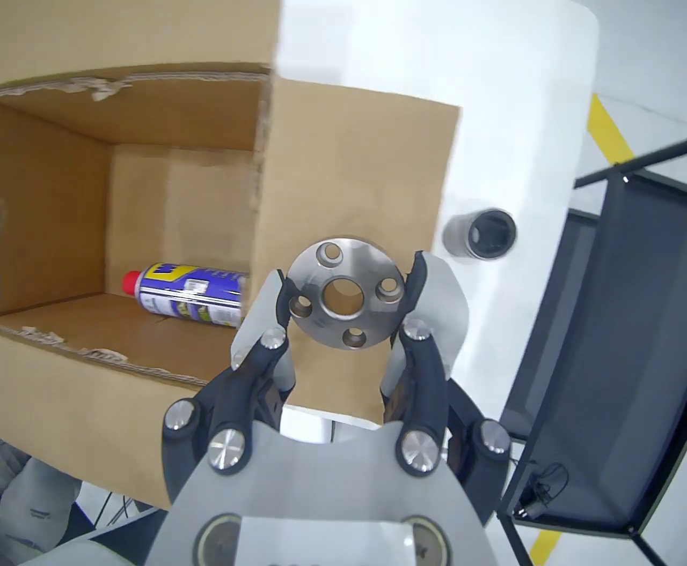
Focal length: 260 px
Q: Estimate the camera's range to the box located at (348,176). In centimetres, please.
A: ~16.6 cm.
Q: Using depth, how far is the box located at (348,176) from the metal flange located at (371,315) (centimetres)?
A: ~9.6 cm.
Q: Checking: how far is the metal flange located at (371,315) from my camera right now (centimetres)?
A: ~12.0 cm.
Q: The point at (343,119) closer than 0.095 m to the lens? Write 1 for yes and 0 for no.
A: 0
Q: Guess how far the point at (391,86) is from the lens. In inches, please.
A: ~11.6 in.
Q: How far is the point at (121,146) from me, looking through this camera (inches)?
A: ~13.4 in.
